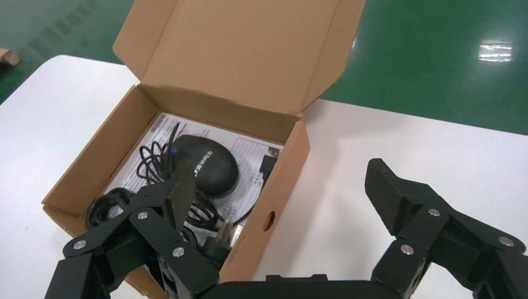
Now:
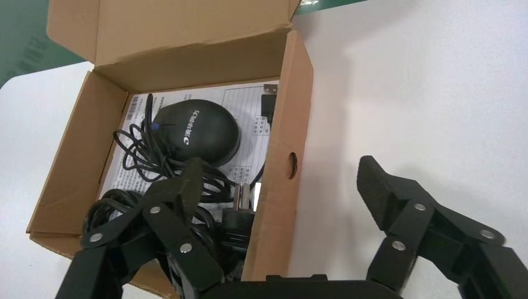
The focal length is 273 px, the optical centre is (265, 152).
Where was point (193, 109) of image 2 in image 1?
[209, 149]
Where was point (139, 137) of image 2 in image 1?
[157, 153]
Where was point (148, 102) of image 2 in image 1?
[174, 128]
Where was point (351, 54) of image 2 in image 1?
[342, 146]
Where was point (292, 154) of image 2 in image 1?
[272, 212]
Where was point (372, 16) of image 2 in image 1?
[366, 121]
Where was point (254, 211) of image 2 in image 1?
[230, 247]
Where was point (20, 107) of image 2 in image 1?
[61, 85]
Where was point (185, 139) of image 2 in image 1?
[195, 171]
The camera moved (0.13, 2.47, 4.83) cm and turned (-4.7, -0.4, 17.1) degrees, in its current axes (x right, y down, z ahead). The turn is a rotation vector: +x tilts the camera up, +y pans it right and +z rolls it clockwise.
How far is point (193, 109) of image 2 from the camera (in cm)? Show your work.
In image 1: (209, 149)
Lens distortion: small
Corrected for the turn = (209, 149) rotated by (4.7, 0.4, -17.1) degrees = (209, 143)
Shift in y = 143 - 109 = 34 px
Pixels from centre = 143 - 152 = -9 px
Depth = (focal length * move down - pixels from centre * move ahead) / shift = (273 * 2.47 - (-9) * 4.83) / 34 = (674.31 - (-43.47)) / 34 = 717.78 / 34 = 21.1 cm
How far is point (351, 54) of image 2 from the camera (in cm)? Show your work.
In image 1: (342, 146)
Lens distortion: small
Corrected for the turn = (342, 146) rotated by (4.7, 0.4, -17.1) degrees = (336, 101)
Shift in y = 101 - 54 = 47 px
Pixels from centre = 101 - 152 = -51 px
Depth = (focal length * move down - pixels from centre * move ahead) / shift = (273 * 2.47 - (-51) * 4.83) / 47 = (674.31 - (-246.33)) / 47 = 920.64 / 47 = 19.6 cm
